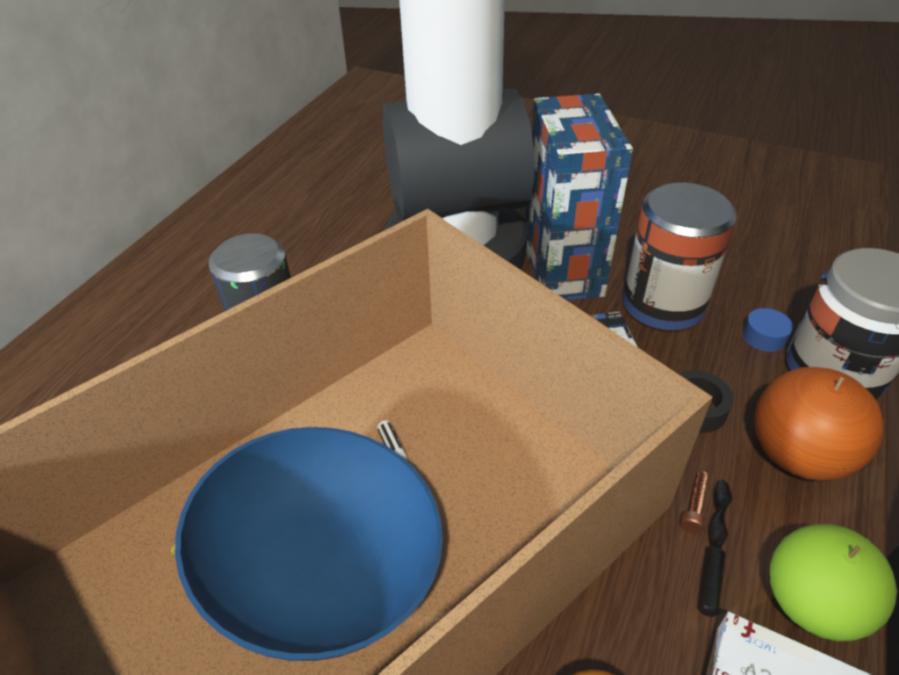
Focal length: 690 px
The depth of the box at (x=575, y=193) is 22.1 inches.
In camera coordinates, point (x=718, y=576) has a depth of 17.3 inches.
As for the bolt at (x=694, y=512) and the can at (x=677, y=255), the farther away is the can.
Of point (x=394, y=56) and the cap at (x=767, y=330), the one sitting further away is point (x=394, y=56).
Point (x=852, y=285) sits 19.6 inches from the camera.
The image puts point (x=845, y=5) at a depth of 122.9 inches.
